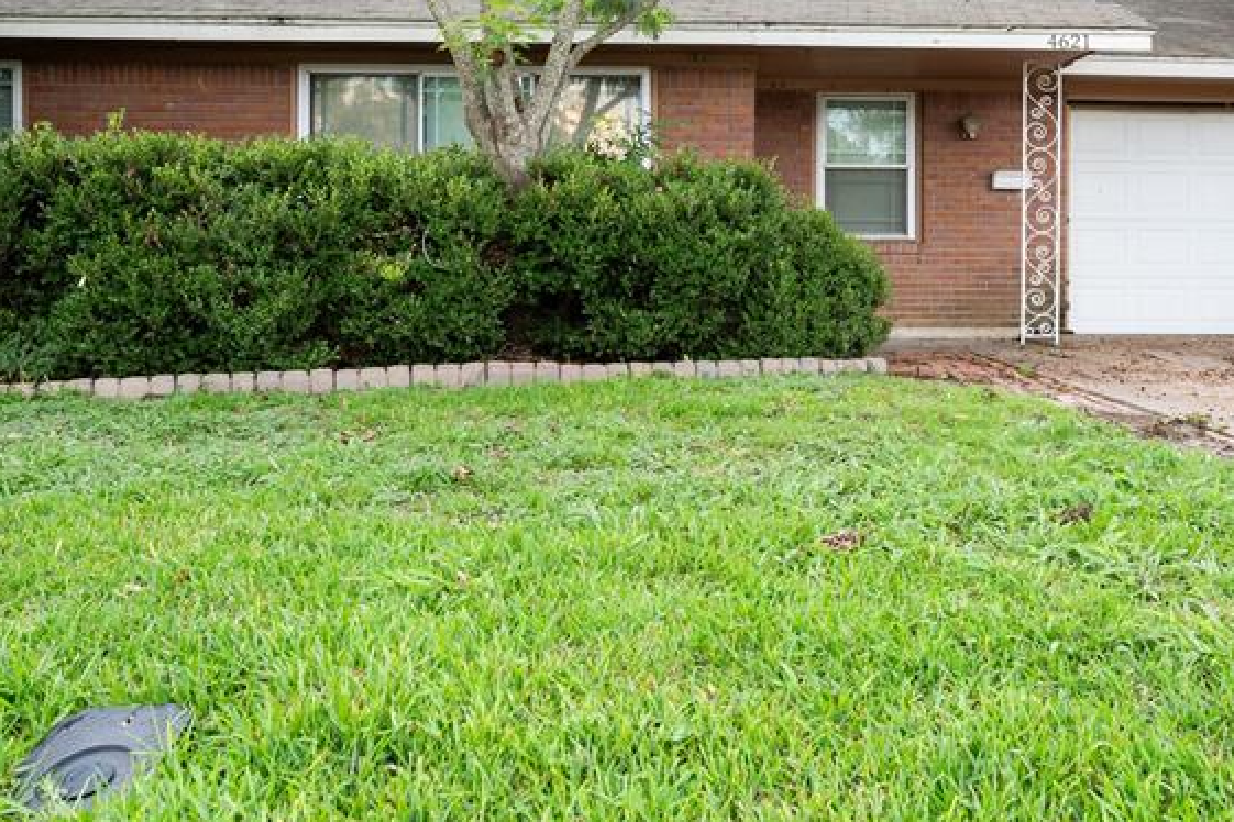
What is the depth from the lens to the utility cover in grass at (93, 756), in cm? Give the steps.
Opposite edges: (15, 780), (192, 719)
Real size parallel to the image plane ≈ 33.4 cm
Size in pixels = sqrt((192 - 15)^2 + (780 - 719)^2) = 187 px
Focal length ≈ 1180 px
Depth = focal length * real size / size in pixels = 1180 * 33.4 / 187 = 210.8 cm
